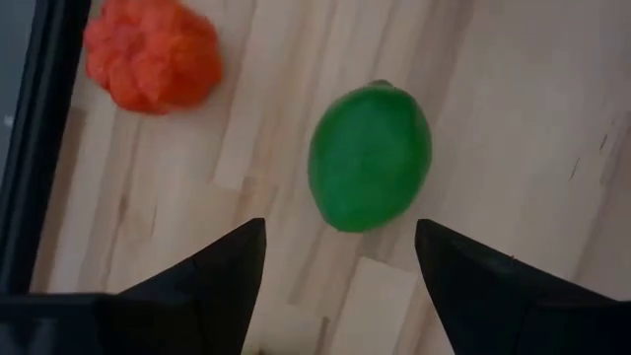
Q: So how far away from us is the spot at (437, 262) in this picture?
(A) 1.7 inches
(B) 3.6 inches
A: (B) 3.6 inches
Q: Which is the more distant of the green fruit at (372, 156) and the spot at (173, 137)?
(A) the spot at (173, 137)
(B) the green fruit at (372, 156)
A: (A) the spot at (173, 137)
Q: The spot at (47, 134) vs the spot at (555, 190): is the first one farther from the camera?
(A) No
(B) Yes
A: (B) Yes
Q: Could you estimate how much farther the spot at (105, 267) is from the camera than the spot at (443, 302)?
(A) 3.2 inches
(B) 6.4 inches
A: (B) 6.4 inches
Q: I want to know how far the spot at (377, 105) is from the camera.
(A) 6.6 inches
(B) 1.4 inches
(C) 3.1 inches
A: (A) 6.6 inches
Q: Not the pixel distance, the real one: how far is the green fruit at (372, 156) from the spot at (555, 190)?
(A) 3.1 inches
(B) 5.2 inches
A: (B) 5.2 inches
